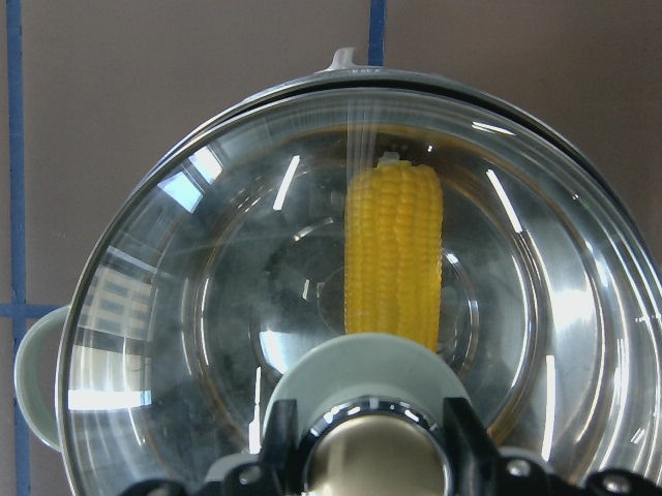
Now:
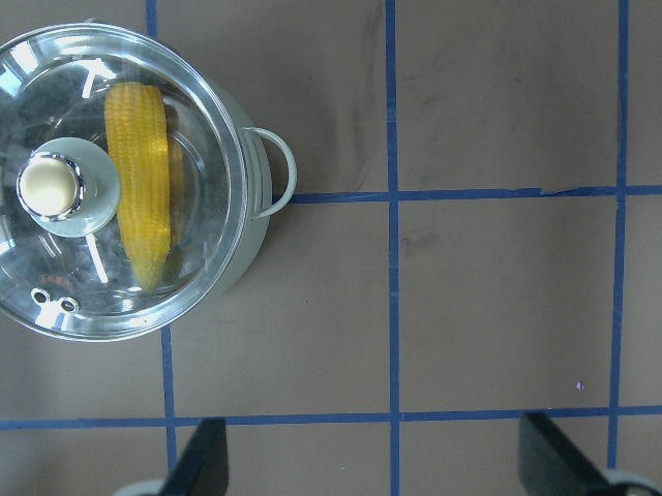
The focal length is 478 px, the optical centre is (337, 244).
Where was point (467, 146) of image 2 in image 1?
out of view
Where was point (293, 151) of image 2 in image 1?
hidden
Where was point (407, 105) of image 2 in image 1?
out of view
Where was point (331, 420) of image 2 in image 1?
out of view
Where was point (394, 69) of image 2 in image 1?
out of view
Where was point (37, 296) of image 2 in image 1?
out of view
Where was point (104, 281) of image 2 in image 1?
out of view
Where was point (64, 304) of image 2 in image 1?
out of view
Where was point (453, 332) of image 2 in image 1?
out of view
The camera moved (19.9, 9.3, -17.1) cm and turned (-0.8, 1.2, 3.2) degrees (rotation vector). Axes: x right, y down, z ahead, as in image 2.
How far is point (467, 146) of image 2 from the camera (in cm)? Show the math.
Same point in image 1: out of view, so can't triangulate
Depth by eye ≈ 49.0 cm
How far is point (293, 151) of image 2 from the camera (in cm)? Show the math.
Same point in image 1: hidden, so can't triangulate
Depth by eye ≈ 49.1 cm
